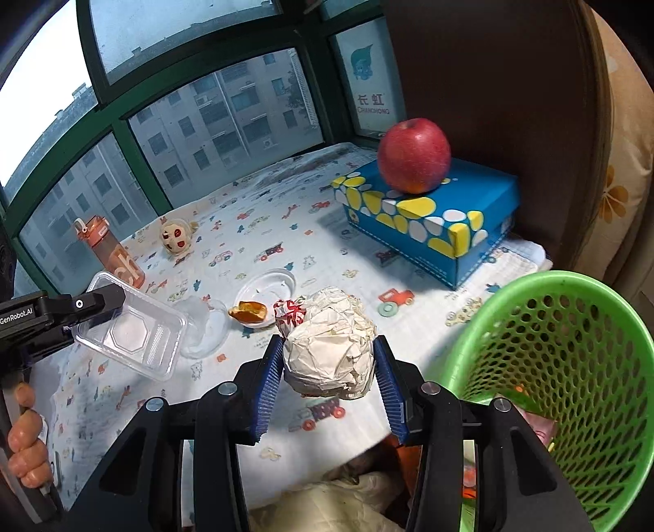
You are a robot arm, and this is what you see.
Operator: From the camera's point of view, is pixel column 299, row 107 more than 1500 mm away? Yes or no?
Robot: no
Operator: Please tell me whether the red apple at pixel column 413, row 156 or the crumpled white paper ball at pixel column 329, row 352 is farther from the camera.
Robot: The red apple is the more distant one.
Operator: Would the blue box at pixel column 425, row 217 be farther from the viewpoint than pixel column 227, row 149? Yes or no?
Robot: no
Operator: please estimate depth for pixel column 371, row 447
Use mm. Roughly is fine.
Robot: The camera is 177 mm from pixel column 371, row 447.
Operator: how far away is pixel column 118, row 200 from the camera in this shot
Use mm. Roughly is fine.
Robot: It's about 554 mm away.
